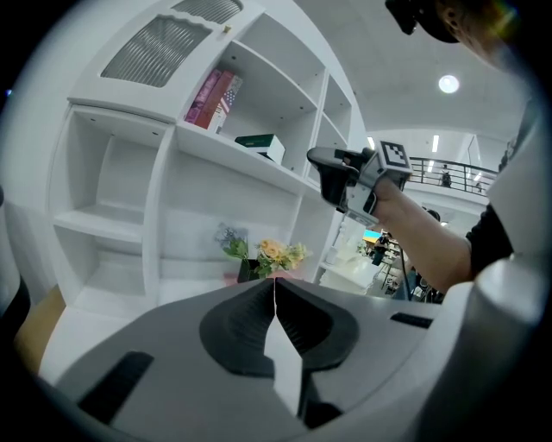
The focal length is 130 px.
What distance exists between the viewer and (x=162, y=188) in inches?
11.41

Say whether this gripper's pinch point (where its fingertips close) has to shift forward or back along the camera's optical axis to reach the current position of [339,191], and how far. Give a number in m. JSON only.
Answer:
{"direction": "forward", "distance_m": 0.130}

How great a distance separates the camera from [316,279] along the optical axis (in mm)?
1187

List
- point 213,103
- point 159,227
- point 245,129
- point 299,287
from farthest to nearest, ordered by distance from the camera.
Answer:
point 245,129, point 159,227, point 213,103, point 299,287

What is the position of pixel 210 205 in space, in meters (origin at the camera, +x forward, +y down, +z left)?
(0.514, -0.052, 0.269)

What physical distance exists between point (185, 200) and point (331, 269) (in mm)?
1213

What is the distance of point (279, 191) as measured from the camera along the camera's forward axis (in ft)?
2.324

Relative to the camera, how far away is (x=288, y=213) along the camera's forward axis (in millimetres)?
788

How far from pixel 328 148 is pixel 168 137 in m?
0.324

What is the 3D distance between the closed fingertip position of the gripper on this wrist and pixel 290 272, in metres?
0.751

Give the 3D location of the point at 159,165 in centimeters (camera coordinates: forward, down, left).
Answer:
(20.7, -11.0, 23.9)

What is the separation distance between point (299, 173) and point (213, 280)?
23.34 inches

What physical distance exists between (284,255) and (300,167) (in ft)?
1.049

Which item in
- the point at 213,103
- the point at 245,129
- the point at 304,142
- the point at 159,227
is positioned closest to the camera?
the point at 213,103

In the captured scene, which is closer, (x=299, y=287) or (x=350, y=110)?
(x=299, y=287)

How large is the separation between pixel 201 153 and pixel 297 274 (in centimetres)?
77.6

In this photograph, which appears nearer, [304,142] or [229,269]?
[304,142]

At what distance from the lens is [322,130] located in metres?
0.552

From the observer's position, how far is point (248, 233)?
65.3cm

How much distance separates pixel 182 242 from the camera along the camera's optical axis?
0.470 m

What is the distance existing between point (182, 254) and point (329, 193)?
58.6 centimetres

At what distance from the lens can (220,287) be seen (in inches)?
20.07

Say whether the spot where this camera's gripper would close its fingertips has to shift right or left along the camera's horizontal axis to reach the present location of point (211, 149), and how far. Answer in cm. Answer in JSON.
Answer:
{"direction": "left", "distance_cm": 19.0}

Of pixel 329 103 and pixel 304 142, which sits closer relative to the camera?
pixel 304 142

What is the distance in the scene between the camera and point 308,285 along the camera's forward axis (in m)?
0.093

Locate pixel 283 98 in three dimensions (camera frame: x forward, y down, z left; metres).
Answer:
(0.414, -0.480, -0.037)

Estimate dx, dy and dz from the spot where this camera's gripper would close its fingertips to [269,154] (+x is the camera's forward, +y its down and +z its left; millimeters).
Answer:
(235, -235, 21)
